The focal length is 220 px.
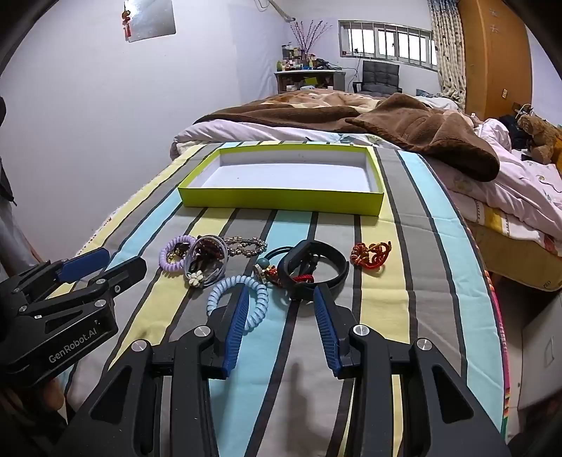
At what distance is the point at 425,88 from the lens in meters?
1.609

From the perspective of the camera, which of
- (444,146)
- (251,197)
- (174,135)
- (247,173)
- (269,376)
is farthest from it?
(174,135)

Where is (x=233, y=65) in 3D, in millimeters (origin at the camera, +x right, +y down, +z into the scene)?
(-418, -1570, 1495)

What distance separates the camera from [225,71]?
145.3 centimetres

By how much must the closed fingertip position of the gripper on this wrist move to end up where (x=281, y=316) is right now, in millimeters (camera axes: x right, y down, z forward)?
(0, 29, 39)

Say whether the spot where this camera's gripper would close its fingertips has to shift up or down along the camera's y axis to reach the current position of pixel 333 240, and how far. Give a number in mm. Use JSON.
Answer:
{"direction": "up", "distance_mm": 32}

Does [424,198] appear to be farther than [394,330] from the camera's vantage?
Yes

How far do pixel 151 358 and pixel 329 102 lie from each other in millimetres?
1306

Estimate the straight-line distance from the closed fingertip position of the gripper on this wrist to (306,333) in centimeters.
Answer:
5.1

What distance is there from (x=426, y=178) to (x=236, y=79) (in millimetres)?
1997

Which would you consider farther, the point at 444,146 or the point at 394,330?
the point at 444,146

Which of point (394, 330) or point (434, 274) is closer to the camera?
point (394, 330)

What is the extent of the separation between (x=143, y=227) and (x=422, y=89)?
9.360 feet

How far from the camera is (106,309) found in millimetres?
78

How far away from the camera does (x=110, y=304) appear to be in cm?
9.0

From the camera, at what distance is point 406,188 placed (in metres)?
0.287

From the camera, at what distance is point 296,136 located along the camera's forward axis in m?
0.606

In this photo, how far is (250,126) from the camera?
2.256 feet

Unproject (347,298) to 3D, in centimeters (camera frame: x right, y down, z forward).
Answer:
(5.8, 5.3, 17.4)

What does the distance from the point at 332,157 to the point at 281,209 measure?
0.160m

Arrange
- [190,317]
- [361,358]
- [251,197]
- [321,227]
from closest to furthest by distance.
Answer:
1. [361,358]
2. [190,317]
3. [321,227]
4. [251,197]

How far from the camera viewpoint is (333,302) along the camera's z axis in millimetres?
98

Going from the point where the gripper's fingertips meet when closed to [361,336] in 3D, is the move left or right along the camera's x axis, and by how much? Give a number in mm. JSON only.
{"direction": "right", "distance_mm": 30}

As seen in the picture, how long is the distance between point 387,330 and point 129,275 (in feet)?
0.661

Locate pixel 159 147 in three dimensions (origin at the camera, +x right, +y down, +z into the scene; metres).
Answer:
(-0.826, -0.614, 1.241)

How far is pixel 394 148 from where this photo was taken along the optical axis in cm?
50.6

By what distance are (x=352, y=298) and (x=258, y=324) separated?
0.082 meters
